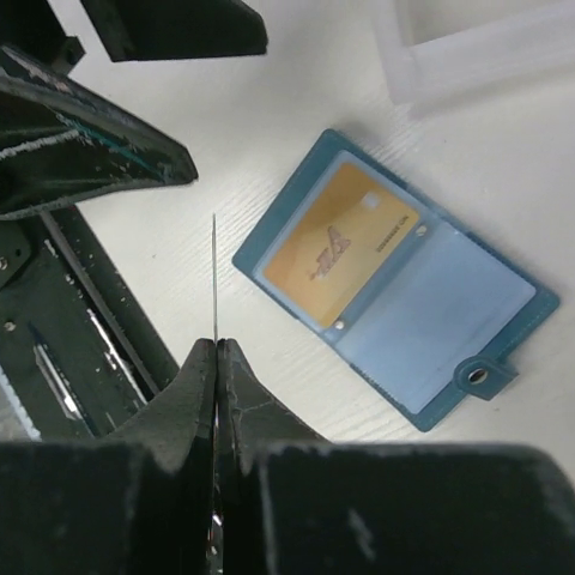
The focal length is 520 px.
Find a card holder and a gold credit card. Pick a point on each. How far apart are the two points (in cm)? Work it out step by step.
Card holder: at (419, 304), depth ≈ 29.2 cm
Gold credit card: at (349, 232), depth ≈ 30.2 cm
Difference in the image plane ≈ 5.6 cm
Depth difference = 30.2 - 29.2 = 1.0 cm
Distance = sqrt(difference in the image plane^2 + depth difference^2) = sqrt(5.6^2 + 1.0^2) = 5.7 cm
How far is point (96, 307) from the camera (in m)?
0.407
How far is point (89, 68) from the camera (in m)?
0.390
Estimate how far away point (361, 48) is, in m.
0.300
